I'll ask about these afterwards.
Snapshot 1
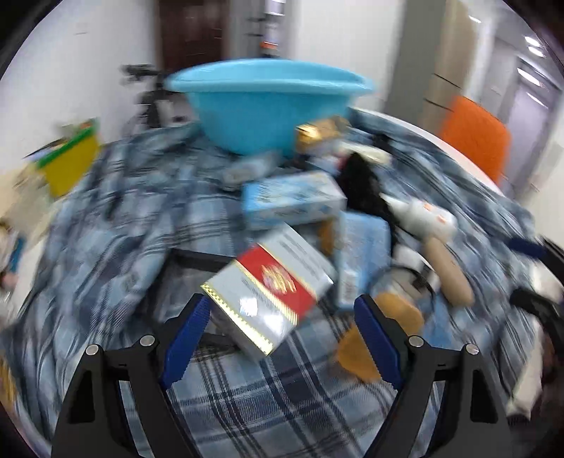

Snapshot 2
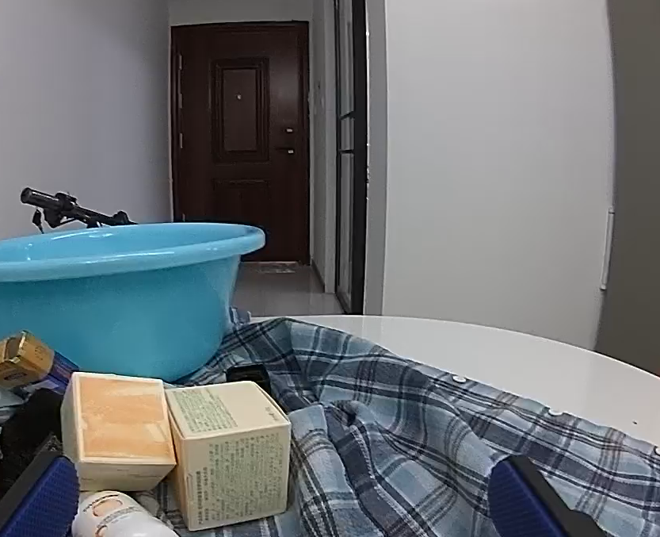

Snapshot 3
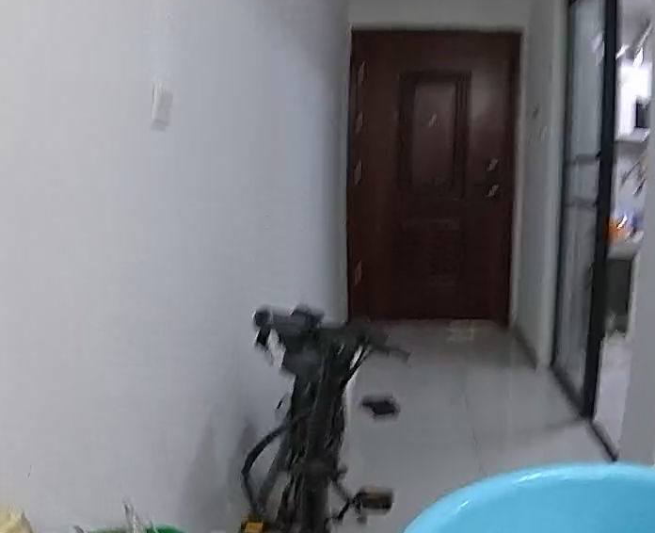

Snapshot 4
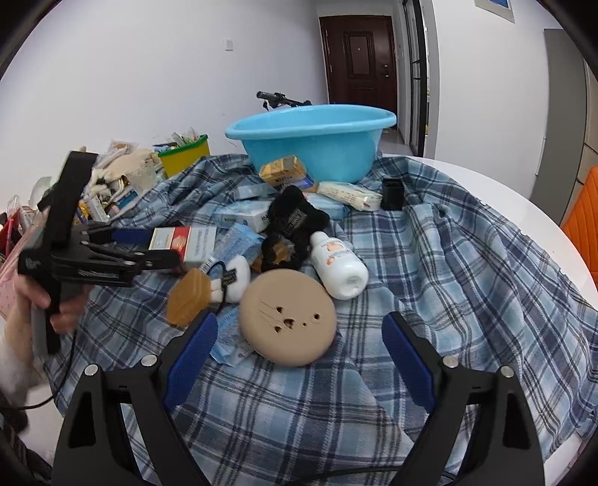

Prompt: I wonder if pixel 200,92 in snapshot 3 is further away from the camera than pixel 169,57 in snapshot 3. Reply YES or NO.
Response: YES.

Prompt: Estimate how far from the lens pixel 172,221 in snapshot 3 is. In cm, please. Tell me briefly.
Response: Around 134.5 cm.

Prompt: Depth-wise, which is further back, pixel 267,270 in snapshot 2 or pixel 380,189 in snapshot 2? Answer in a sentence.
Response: Pixel 267,270 in snapshot 2 is farther.

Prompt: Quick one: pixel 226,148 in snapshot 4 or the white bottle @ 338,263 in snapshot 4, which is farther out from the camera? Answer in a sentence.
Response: Pixel 226,148 in snapshot 4 is the farther one.

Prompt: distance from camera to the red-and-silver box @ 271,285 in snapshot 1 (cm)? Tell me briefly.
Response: Estimated at 13.6 cm.

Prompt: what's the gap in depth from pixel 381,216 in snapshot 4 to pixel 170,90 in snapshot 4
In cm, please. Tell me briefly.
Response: by 41.8 cm

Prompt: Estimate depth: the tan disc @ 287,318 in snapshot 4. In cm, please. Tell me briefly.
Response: 17.0 cm from the camera.

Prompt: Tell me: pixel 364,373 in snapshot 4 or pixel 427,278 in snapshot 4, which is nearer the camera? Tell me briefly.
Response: Closer: pixel 364,373 in snapshot 4

